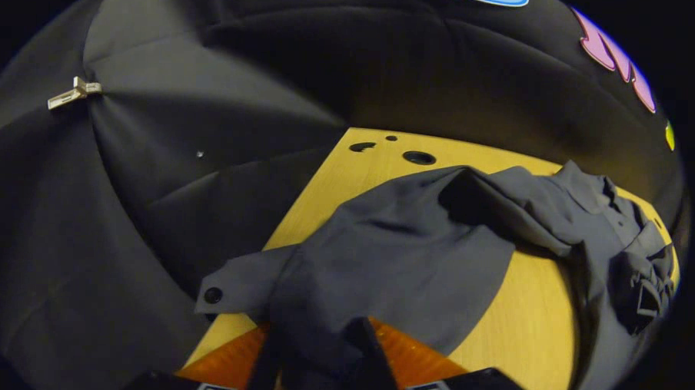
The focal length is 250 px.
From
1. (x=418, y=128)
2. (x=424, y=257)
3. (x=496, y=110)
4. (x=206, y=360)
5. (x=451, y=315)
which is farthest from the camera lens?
(x=418, y=128)

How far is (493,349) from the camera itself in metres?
0.109

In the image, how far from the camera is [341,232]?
0.631 feet

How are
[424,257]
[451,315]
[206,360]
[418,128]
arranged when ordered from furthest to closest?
[418,128], [424,257], [451,315], [206,360]

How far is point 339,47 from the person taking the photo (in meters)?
0.341

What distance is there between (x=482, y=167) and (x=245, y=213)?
0.459m

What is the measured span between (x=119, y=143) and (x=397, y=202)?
18.37 inches

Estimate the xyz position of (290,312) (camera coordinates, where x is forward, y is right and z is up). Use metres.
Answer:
(0.126, -0.032, -0.078)

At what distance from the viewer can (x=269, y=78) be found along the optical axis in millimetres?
390

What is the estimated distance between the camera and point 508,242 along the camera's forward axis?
7.49 inches

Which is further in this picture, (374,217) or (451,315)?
(374,217)

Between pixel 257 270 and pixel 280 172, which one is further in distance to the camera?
pixel 280 172

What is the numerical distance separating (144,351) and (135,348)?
0.024 m

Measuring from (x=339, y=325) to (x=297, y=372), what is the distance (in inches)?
1.54

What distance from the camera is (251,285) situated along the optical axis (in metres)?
0.145

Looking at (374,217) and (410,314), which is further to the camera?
(374,217)

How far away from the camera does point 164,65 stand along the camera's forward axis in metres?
0.283

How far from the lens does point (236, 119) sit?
39.7cm

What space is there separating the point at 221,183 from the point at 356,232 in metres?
0.349

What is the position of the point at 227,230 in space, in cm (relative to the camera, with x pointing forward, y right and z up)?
(46.7, -25.0, -8.2)

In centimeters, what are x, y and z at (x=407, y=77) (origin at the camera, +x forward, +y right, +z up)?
(37.1, 10.8, 23.1)

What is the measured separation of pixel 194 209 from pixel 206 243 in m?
0.092

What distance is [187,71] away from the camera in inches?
12.36
